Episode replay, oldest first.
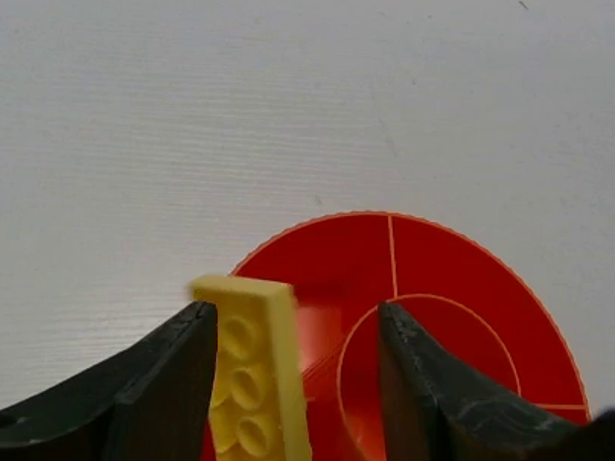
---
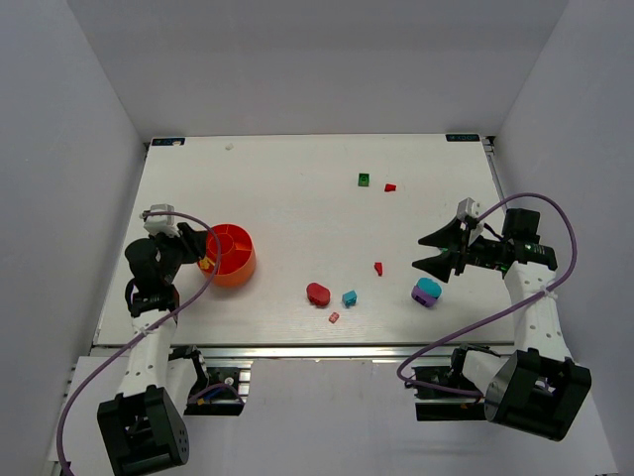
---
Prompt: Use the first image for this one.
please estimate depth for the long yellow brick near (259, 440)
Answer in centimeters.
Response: About 15.4 cm.

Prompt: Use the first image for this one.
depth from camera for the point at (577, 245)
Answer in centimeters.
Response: About 37.7 cm.

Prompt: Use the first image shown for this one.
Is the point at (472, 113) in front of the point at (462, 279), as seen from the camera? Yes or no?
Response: No.

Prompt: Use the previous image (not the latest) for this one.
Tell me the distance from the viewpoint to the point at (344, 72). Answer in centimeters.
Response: About 39.5 cm.

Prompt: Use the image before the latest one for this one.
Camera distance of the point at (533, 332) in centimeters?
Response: About 23.8 cm.

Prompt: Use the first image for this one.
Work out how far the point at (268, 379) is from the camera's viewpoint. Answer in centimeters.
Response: About 14.8 cm.

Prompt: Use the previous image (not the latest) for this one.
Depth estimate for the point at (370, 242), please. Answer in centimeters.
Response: About 24.1 cm.

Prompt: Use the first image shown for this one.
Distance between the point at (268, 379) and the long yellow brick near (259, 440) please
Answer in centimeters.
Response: About 1.9 cm.

